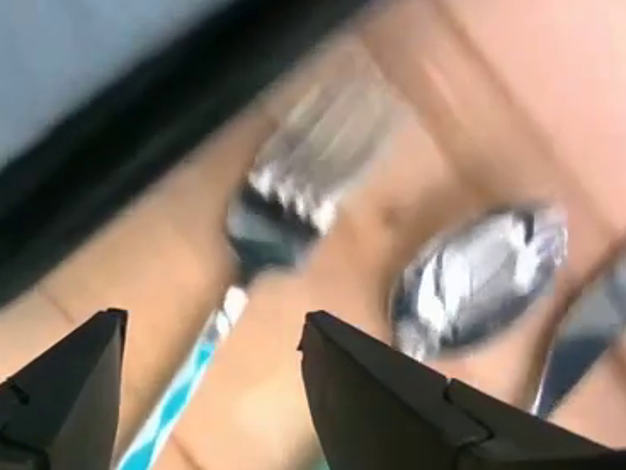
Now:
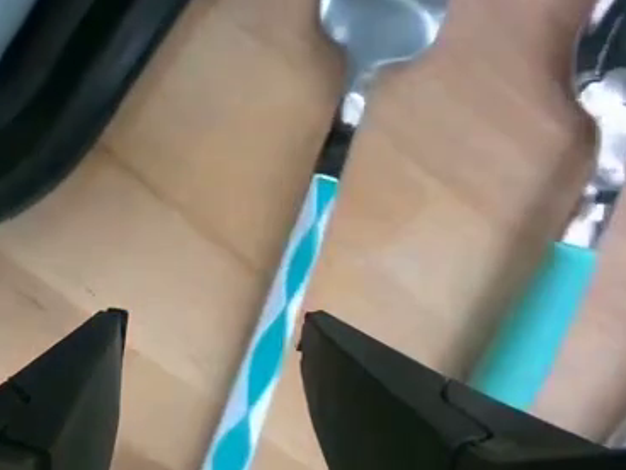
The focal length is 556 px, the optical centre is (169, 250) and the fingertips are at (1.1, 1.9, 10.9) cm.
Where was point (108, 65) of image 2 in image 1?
[75, 212]
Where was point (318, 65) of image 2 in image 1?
[218, 260]
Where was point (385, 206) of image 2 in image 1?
[249, 368]
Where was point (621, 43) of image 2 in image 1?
[422, 299]
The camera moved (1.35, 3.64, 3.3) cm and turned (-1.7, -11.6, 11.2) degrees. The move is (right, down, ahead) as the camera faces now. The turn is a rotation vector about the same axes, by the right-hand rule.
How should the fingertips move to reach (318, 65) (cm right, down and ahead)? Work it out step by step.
Match in image 1: (218, 260)
Lens distortion: small
Without the rotation = (218, 260) rotated by (1.7, 11.6, -11.2) degrees = (334, 222)
Parallax in y = 222 − 65 = 157 px
Pixels from centre = 222 − 250 = -28 px
Depth = (focal length × move down − pixels from centre × move ahead) / parallax = (556 × 3.64 − (-28) × 3.3) / 157 = (2023.84 − (-92.4)) / 157 = 2116.24 / 157 = 13.5 cm
Right of the camera = (x − centre x) × depth / focal length = (318 − 169) × 13.5 / 556 = 3.6 cm
Down from the camera = (y − centre y) × depth / focal length = (65 − 250) × 13.5 / 556 = -4.5 cm
From the fingertips = (right, down, depth) − fingertips = (3.6, -4.5, 13.5) − (1.1, 1.9, 10.9) = (2.5, -6.4, 2.6) cm
Between the fingers? no
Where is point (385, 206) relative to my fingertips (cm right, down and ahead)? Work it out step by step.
Match in image 1: (249, 368)
Lens distortion: small
Without the rotation = (249, 368) rotated by (1.7, 11.6, -11.2) degrees = (389, 327)
Parallax in y = 327 − 206 = 121 px
Pixels from centre = 327 − 250 = 77 px
Depth = (focal length × move down − pixels from centre × move ahead) / parallax = (556 × 3.64 − 77 × 3.3) / 121 = (2023.84 − 254.1) / 121 = 1769.74 / 121 = 14.6 cm
Right of the camera = (x − centre x) × depth / focal length = (385 − 169) × 14.6 / 556 = 5.7 cm
Down from the camera = (y − centre y) × depth / focal length = (206 − 250) × 14.6 / 556 = -1.2 cm
From the fingertips = (right, down, depth) − fingertips = (5.7, -1.2, 14.6) − (1.1, 1.9, 10.9) = (4.6, -3.1, 3.7) cm
Between the fingers? no
